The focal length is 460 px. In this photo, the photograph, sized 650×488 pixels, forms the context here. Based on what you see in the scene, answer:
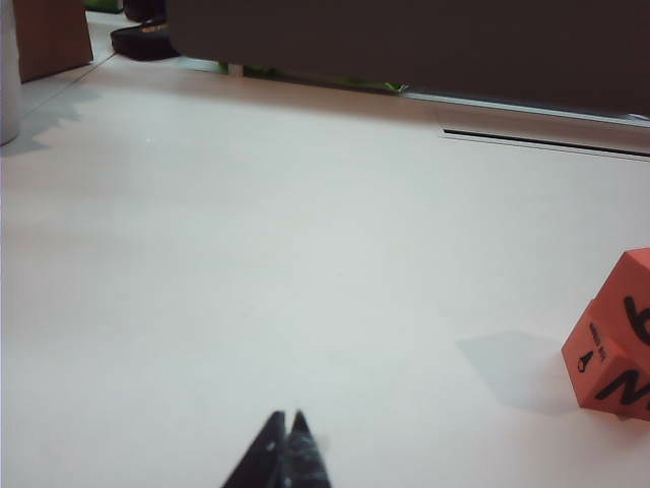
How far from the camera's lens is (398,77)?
2.381 feet

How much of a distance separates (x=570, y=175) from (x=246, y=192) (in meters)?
0.413

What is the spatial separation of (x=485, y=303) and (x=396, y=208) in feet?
0.479

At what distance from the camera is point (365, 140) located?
61.0 cm

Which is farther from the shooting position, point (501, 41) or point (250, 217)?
point (501, 41)

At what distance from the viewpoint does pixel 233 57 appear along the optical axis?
2.361 ft

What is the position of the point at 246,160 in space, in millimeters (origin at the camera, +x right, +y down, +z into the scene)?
(-99, -97, 523)

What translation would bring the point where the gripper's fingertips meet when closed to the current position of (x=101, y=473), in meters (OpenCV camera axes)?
(-0.107, 0.076, 0.136)

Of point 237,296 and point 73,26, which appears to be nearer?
point 237,296

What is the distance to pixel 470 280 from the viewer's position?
393 mm

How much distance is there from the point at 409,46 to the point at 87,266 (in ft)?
1.822

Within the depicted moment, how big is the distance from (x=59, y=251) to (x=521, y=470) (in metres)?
0.356

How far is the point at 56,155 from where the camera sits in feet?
1.584

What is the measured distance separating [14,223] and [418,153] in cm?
44.2

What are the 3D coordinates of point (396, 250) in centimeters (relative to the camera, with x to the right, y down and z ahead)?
(5.7, 0.5, 41.5)

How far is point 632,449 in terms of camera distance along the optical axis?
0.908 ft

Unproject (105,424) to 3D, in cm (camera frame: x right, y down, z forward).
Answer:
(-12.4, 9.7, 25.2)

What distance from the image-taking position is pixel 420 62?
71.0 cm

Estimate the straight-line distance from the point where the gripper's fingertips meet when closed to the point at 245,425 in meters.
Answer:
0.182

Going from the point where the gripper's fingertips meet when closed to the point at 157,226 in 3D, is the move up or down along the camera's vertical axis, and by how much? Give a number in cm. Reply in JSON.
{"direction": "up", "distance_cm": 5.4}

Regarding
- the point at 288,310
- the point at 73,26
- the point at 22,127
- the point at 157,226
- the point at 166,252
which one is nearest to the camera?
the point at 288,310

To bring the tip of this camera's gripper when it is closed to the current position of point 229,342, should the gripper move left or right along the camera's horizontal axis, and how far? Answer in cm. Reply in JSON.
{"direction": "left", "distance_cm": 6.1}

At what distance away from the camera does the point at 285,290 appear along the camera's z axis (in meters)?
0.355

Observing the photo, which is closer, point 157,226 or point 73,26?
point 157,226

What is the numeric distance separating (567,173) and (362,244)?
34.3 centimetres

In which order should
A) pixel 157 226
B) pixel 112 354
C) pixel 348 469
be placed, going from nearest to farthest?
pixel 348 469 → pixel 112 354 → pixel 157 226

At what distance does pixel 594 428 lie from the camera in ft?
0.941
